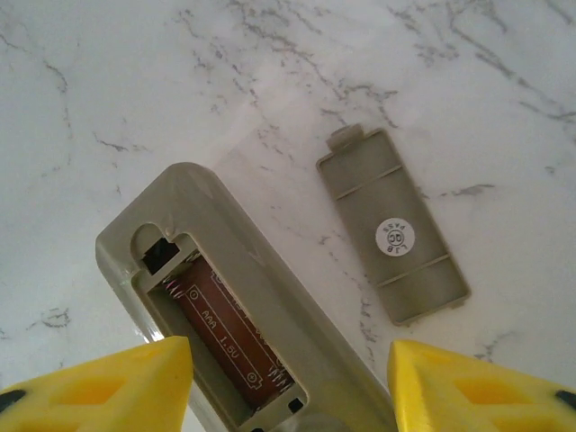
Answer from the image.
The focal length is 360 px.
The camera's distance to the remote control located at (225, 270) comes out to 0.10 meters.
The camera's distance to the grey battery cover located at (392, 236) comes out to 0.11 meters.
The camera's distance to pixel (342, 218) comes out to 0.11 meters.
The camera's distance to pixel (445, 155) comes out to 0.10 meters.
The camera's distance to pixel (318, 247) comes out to 0.11 meters.
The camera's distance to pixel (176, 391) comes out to 0.08 meters.
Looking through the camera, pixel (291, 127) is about 0.12 meters away.
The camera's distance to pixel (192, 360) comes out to 0.10 meters.
